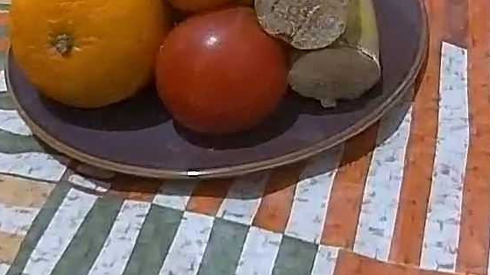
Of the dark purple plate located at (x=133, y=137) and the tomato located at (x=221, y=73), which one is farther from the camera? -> The more distant is the dark purple plate.
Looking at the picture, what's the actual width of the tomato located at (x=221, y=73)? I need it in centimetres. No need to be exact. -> It's about 5 cm across.
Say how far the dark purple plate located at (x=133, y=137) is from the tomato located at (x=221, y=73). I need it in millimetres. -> The distance is about 50 mm.
